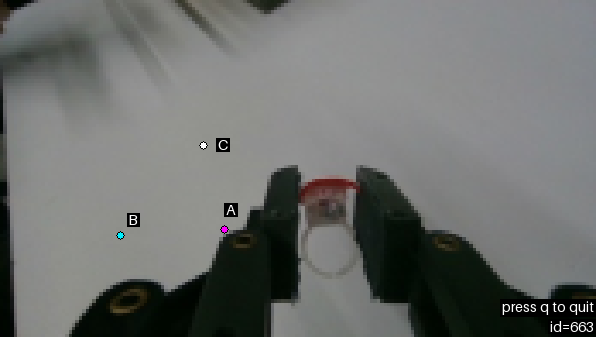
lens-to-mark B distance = 7.7 in.
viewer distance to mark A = 7.2 in.
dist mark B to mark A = 2.8 in.
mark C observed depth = 8.8 in.
